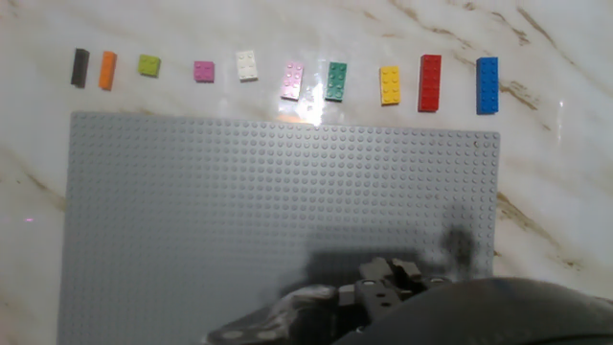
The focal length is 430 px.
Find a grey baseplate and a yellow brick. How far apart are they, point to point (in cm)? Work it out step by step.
Grey baseplate: pixel (228, 211), depth ≈ 38.5 cm
Yellow brick: pixel (390, 72), depth ≈ 38.4 cm
Difference in the image plane ≈ 18.9 cm
Depth difference = 38.5 - 38.4 = 0.1 cm
Total distance = √(difference in the image plane² + depth difference²) = √(18.9² + 0.1²) = 18.9 cm
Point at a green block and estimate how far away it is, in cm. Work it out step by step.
Location: (337, 72)
Edge pixels: (333, 99), (338, 62)
Span in pixels = √((338 - 333)² + (99 - 62)²) = 37 px
Real span ≈ 3.3 cm
Distance from the camera = focal length · real span / span in pixels = 430 · 3.3 / 37 = 38.4 cm
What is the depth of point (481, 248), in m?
0.386
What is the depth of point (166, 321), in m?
0.382
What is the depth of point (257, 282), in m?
0.384
